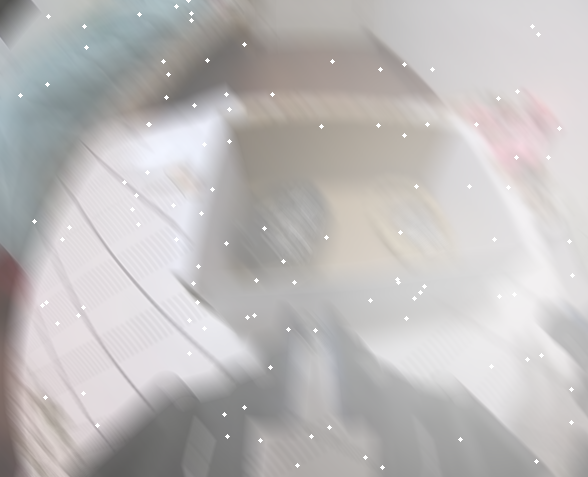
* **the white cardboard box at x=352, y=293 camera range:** 119 millimeters
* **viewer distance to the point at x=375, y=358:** 145 millimeters
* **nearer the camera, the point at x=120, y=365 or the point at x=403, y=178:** The point at x=120, y=365
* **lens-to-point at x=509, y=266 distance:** 110 millimeters
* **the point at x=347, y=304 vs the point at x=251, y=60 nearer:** The point at x=347, y=304
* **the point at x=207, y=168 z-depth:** 135 millimeters
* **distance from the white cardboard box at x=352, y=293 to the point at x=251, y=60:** 1877 millimeters
